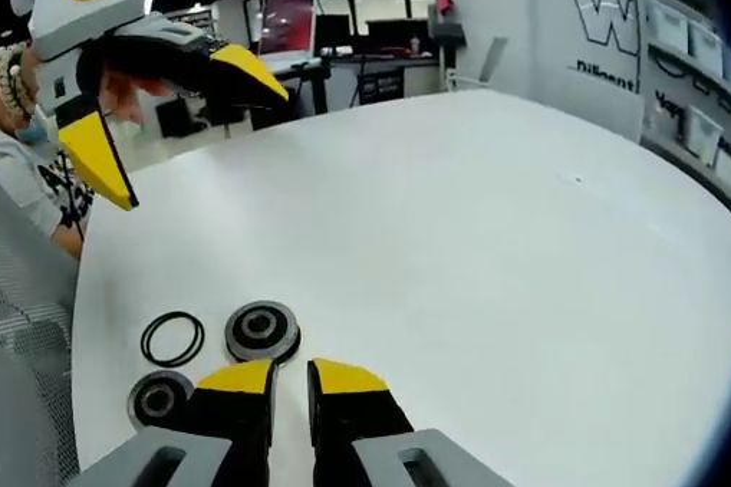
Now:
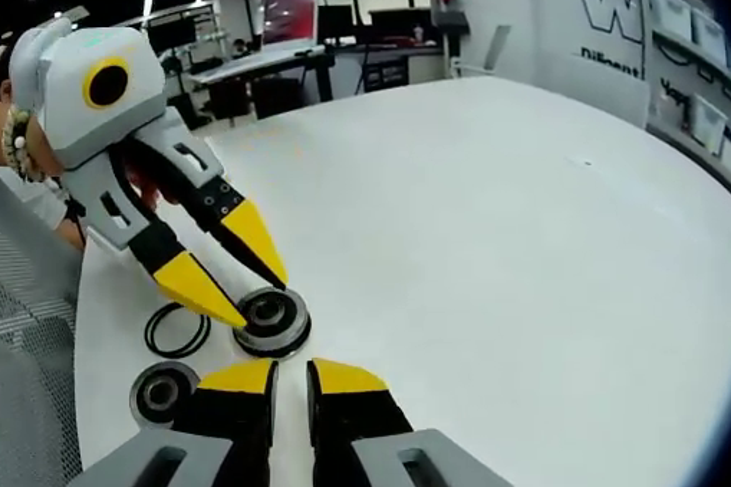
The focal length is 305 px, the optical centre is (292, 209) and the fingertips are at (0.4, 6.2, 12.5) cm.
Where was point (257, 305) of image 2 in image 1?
[250, 318]
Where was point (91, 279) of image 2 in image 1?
[87, 287]
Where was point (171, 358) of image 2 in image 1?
[167, 367]
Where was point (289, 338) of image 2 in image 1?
[280, 350]
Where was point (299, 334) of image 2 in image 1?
[289, 346]
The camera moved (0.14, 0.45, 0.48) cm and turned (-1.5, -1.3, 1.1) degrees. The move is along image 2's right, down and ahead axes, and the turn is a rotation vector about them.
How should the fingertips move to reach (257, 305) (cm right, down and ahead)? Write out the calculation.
Same point in image 1: (250, 318)
Lens distortion: small
Corrected for the turn = (250, 318) rotated by (1.5, 1.3, -1.1) degrees = (259, 309)
Parallax in y = 309 − 305 = 4 px, too small to triangulate
Estimated depth ≈ 16.0 cm
Right of the camera ≈ -1.9 cm
Down from the camera ≈ 5.2 cm
Offset = (right, down, depth) − fingertips = (-1.9, 5.2, 16.0) − (0.4, 6.2, 12.5) = (-2.3, -1.0, 3.5) cm
Between the fingers? no
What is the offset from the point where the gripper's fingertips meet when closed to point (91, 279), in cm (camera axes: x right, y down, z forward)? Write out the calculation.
Same point in image 1: (87, 287)
Lens distortion: too large to triangulate
Estimated depth ≈ 22.5 cm
Right of the camera ≈ -18.0 cm
Down from the camera ≈ 6.3 cm
Offset = (right, down, depth) − fingertips = (-18.0, 6.3, 22.5) − (0.4, 6.2, 12.5) = (-18.4, 0.1, 10.0) cm
Between the fingers? no
